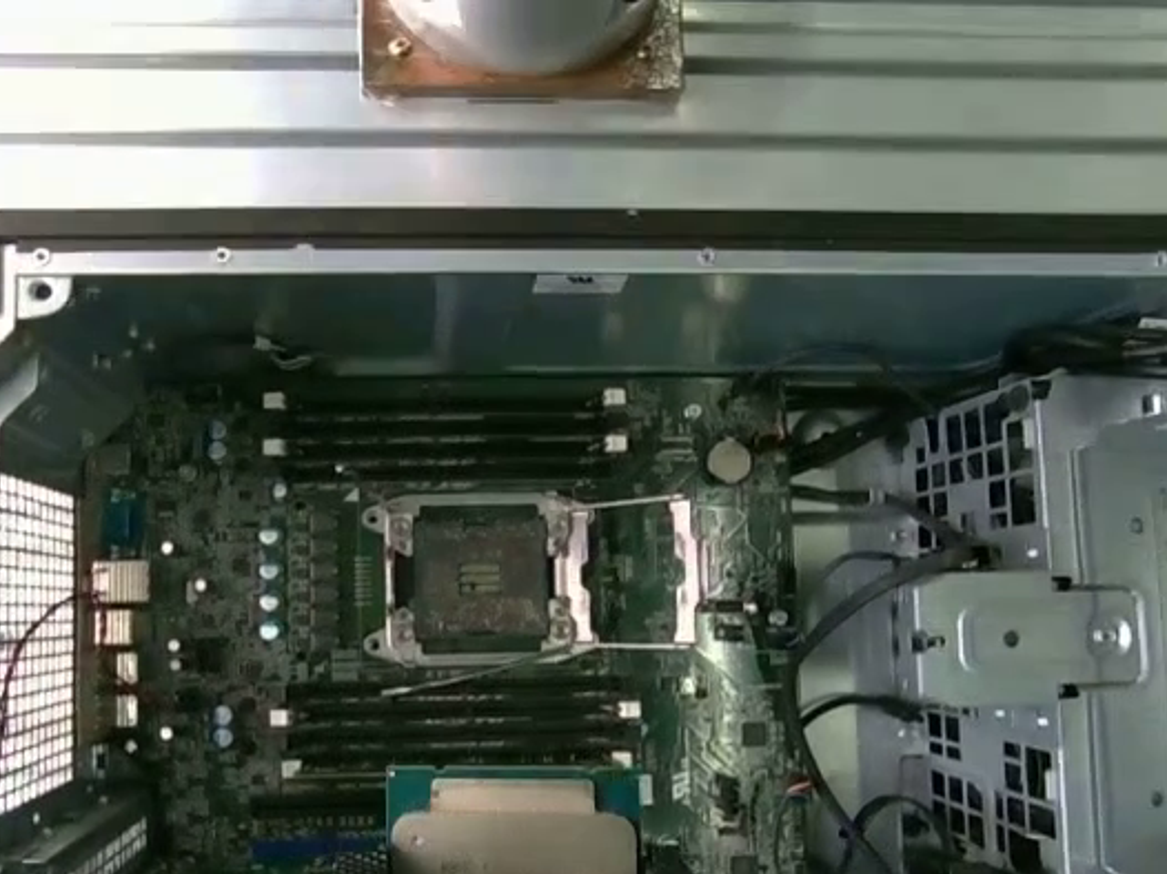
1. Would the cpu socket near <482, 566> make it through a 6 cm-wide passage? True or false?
False.
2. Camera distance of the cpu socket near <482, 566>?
15.3 in.
